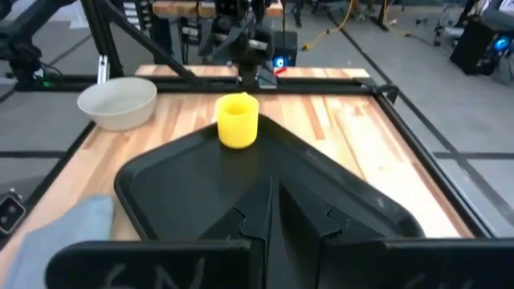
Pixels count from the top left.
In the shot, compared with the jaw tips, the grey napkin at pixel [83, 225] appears lower.
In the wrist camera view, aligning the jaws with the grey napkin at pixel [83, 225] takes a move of 0.261 metres to the left and 0.188 metres down.
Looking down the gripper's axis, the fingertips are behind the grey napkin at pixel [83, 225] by 0.213 metres.
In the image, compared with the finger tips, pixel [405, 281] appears lower.
